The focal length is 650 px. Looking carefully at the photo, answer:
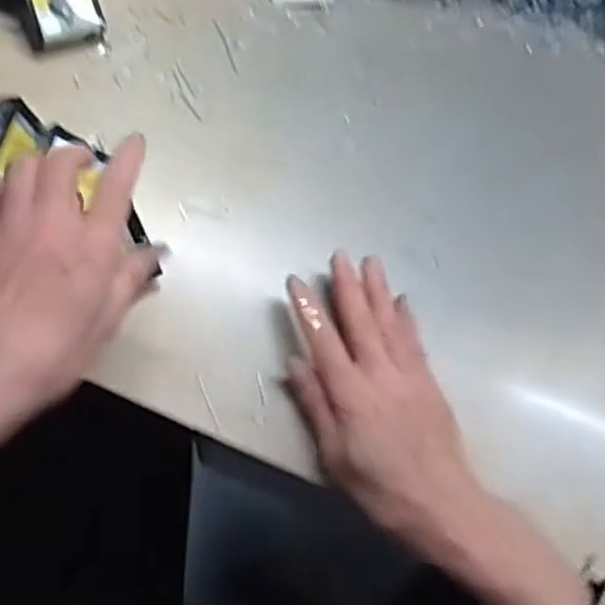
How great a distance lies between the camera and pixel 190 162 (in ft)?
1.493

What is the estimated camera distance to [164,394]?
0.397 metres

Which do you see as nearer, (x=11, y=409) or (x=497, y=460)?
(x=11, y=409)

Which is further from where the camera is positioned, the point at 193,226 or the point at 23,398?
the point at 193,226

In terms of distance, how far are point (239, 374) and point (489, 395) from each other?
0.159 metres

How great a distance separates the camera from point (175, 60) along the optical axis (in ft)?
1.585

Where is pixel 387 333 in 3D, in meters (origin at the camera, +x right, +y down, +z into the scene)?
(0.048, 0.014, 0.419)

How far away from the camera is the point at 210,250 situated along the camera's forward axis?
1.437 ft

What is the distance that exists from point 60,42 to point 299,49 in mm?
191

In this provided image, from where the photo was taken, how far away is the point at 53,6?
439 mm

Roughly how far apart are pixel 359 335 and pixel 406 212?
0.114 meters

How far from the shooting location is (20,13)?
1.487ft

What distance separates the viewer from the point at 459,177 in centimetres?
49.6

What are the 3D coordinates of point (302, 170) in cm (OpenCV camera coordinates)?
(-0.2, -9.8, 47.2)

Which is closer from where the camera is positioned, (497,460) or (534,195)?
(497,460)

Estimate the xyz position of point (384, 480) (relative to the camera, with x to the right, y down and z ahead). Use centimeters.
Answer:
(3.8, 8.8, 37.4)

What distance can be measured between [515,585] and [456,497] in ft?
0.139

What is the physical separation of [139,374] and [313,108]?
9.52 inches

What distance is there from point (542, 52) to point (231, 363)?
386 millimetres

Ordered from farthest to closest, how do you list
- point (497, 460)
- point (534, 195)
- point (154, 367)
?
point (534, 195), point (497, 460), point (154, 367)

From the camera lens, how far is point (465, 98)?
1.714 ft

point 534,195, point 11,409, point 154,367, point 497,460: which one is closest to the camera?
point 11,409

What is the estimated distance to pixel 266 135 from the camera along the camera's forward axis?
0.477 m
